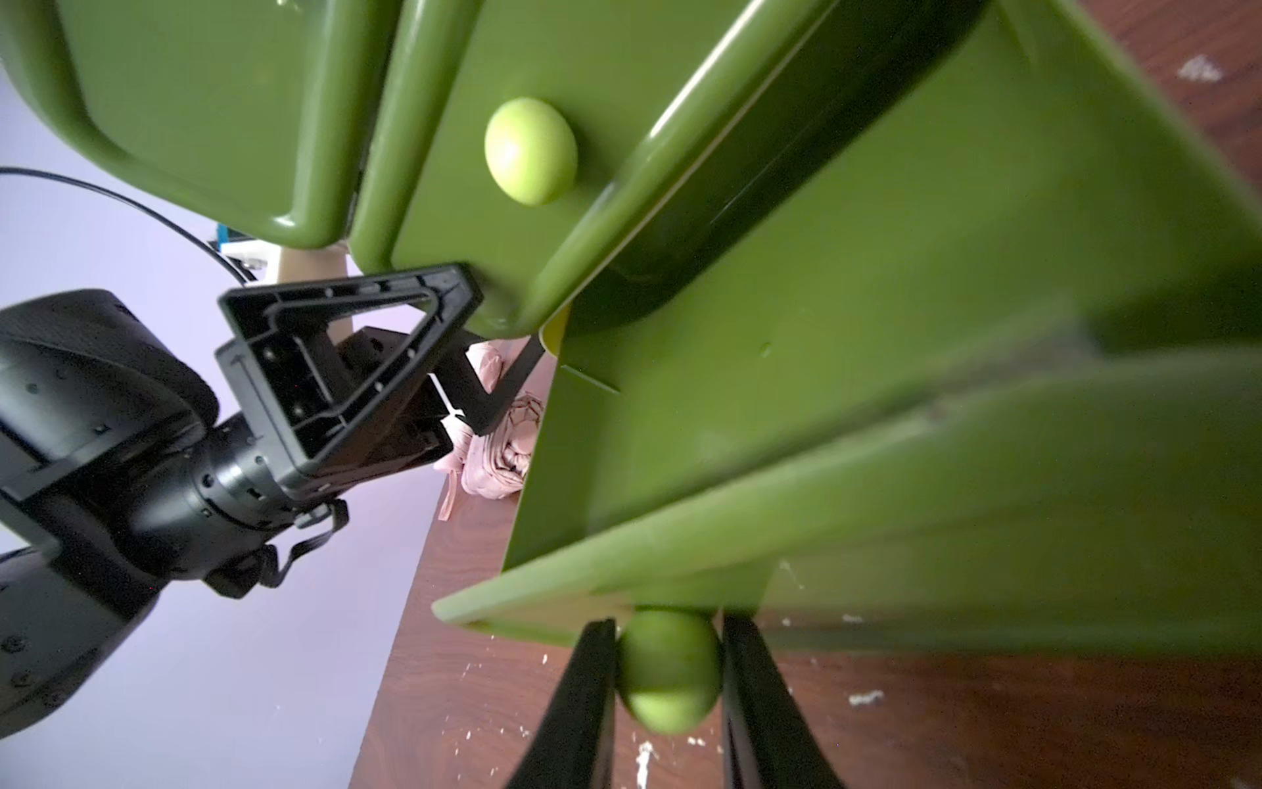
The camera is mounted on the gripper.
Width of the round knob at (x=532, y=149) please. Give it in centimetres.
About 2 centimetres.

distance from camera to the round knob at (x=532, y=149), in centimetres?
Close to 11 centimetres.

